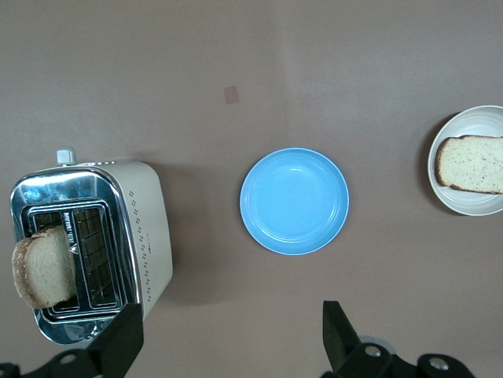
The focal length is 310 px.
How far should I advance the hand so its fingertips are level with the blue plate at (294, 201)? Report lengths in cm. 41.1 centimeters
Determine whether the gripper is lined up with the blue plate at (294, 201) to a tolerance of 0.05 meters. no
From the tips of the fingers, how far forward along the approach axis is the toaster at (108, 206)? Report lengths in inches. 9.3 inches
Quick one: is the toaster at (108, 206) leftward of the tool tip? yes
